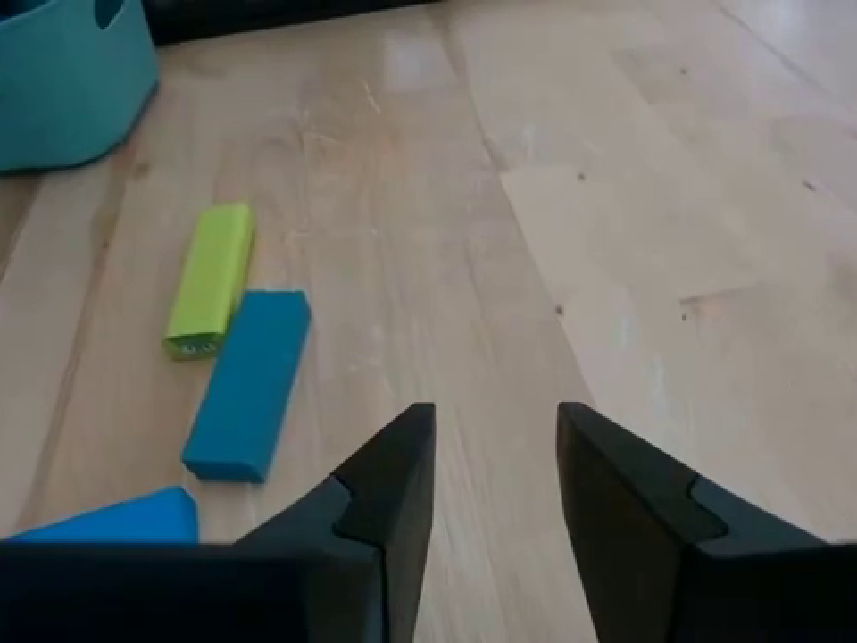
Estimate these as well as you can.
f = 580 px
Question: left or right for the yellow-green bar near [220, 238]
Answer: left

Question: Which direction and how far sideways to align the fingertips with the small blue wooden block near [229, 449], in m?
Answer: left by 0.077 m

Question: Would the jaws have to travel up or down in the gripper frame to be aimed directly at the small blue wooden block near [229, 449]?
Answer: down

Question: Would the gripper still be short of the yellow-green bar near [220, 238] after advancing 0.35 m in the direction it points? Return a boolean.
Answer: false

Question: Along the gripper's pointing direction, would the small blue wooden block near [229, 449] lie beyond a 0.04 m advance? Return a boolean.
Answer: true

